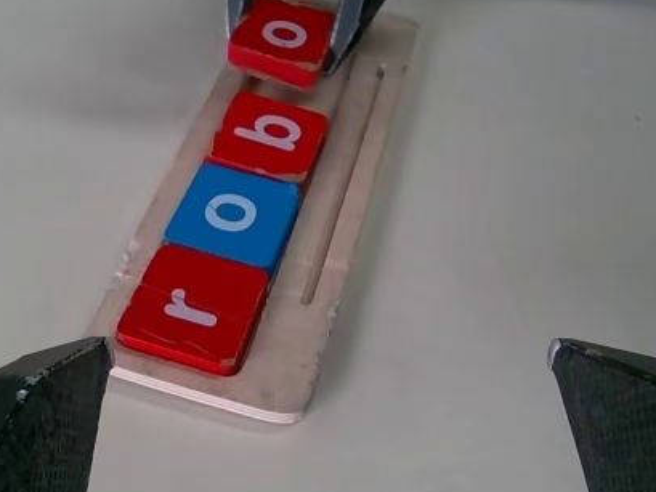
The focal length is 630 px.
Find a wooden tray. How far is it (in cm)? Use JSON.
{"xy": [270, 390], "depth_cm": 16.1}
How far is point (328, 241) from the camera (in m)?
0.188
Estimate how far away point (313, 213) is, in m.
0.193
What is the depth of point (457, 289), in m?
0.184
